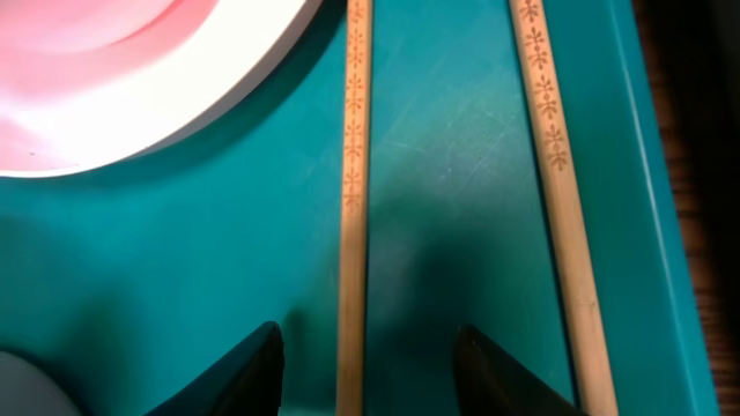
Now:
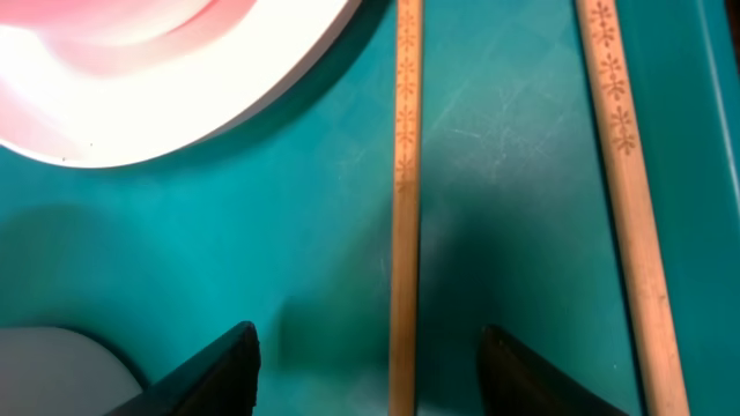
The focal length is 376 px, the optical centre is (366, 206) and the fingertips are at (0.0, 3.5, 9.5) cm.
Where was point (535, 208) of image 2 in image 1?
[480, 222]
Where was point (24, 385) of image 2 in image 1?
out of view
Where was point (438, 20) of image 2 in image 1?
[387, 40]
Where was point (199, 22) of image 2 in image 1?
[161, 25]
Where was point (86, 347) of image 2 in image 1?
[31, 375]
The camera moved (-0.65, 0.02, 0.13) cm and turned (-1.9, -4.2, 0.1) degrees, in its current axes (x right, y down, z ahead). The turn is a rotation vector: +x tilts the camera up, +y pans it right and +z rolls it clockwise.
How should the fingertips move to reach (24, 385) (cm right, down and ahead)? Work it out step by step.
Same point in image 1: out of view, so can't triangulate
Depth by eye ≈ 9.7 cm
Right of the camera = (x - centre x) · depth / focal length = (24 - 366) · 9.7 / 376 = -8.8 cm
Down from the camera = (y - centre y) · depth / focal length = (385 - 206) · 9.7 / 376 = 4.6 cm
From the fingertips = (right, down, depth) - fingertips = (-8.8, 4.6, 9.7) - (0.0, 3.5, 9.5) = (-8.8, 1.1, 0.2) cm
Is that point where the fingertips would close? no
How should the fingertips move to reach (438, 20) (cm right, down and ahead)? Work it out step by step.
Same point in image 1: (387, 40)
Lens distortion: small
With the camera's turn undone = (387, 40) rotated by (1.9, 4.2, -0.1) degrees = (415, 24)
Parallax in x = 415 - 438 = -23 px
Pixels from centre = 415 - 366 = 49 px
Depth = (focal length · move right - pixels from centre · move ahead) / parallax = (376 · (-0.65) - 49 · 0.13) / (-23) = (-244.4 - 6.37) / (-23) = -250.77 / (-23) = 10.9 cm
Right of the camera = (x - centre x) · depth / focal length = (438 - 366) · 10.9 / 376 = 2.1 cm
Down from the camera = (y - centre y) · depth / focal length = (20 - 206) · 10.9 / 376 = -5.4 cm
From the fingertips = (right, down, depth) - fingertips = (2.1, -5.4, 10.9) - (0.0, 3.5, 9.5) = (2.1, -8.9, 1.4) cm
Is that point where the fingertips would close? no
